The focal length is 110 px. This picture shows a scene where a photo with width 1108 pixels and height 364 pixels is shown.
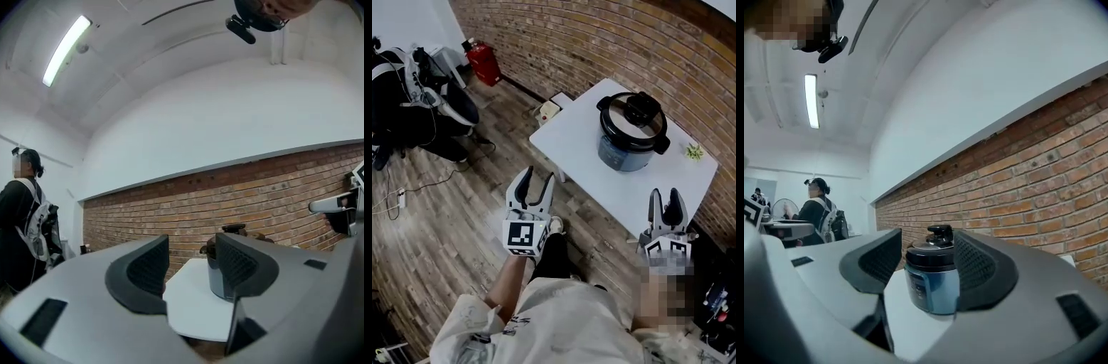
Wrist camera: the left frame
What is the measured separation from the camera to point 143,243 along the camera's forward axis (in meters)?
0.07

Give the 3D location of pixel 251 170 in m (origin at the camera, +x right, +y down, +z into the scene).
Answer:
(0.531, -0.091, 0.725)

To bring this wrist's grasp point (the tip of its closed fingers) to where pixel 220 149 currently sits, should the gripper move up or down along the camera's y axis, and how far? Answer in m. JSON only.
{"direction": "up", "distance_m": 0.288}

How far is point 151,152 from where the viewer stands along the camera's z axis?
102.4 cm

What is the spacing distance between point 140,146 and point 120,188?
1.659 ft

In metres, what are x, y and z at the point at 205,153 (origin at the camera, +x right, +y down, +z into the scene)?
(0.170, -0.211, 0.772)

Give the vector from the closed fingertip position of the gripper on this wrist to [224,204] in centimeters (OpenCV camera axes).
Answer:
(29.5, 11.6, 64.6)

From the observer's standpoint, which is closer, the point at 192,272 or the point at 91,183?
the point at 192,272

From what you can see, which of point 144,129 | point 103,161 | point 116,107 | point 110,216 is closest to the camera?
point 144,129

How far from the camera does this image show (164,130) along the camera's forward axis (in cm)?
103.6

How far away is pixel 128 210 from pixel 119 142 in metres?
0.97

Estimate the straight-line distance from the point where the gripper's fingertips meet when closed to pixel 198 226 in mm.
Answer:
753

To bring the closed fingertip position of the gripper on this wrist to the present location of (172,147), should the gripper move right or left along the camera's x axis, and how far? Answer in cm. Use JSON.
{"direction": "left", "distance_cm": 10.6}

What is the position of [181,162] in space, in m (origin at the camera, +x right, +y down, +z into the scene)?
(-0.010, -0.156, 0.845)

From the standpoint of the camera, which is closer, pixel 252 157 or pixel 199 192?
pixel 252 157

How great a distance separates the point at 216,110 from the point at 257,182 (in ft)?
2.35

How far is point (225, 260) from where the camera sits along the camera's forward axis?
0.07m

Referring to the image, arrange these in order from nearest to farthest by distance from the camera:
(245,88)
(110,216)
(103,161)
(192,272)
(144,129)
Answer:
1. (192,272)
2. (245,88)
3. (144,129)
4. (110,216)
5. (103,161)

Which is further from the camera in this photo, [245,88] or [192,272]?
[245,88]

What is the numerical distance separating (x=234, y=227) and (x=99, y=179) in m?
1.79

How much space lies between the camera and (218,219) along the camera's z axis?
29.27 inches

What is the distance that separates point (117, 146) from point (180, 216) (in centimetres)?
129.6

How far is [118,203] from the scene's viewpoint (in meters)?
1.30

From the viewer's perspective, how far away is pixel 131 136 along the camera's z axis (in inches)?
50.32

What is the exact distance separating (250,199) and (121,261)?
32.47 inches

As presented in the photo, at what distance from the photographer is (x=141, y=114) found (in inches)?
53.06

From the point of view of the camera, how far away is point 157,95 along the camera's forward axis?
1.36 m
